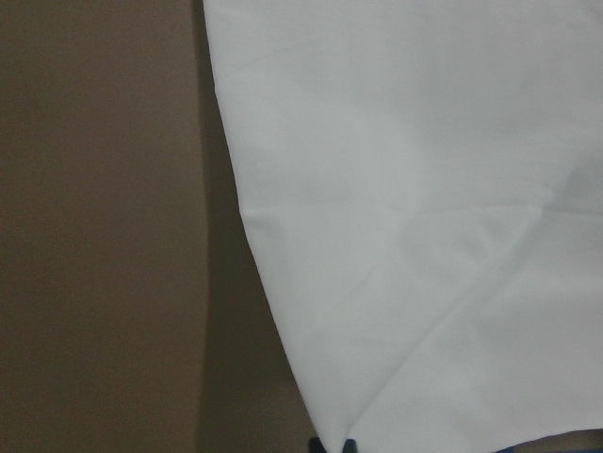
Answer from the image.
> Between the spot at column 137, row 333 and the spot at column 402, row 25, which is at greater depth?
The spot at column 402, row 25.
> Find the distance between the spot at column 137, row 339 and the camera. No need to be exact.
About 20 centimetres.
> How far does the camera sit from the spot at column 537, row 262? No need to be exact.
About 25 centimetres.
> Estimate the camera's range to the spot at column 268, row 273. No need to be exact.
About 21 centimetres.
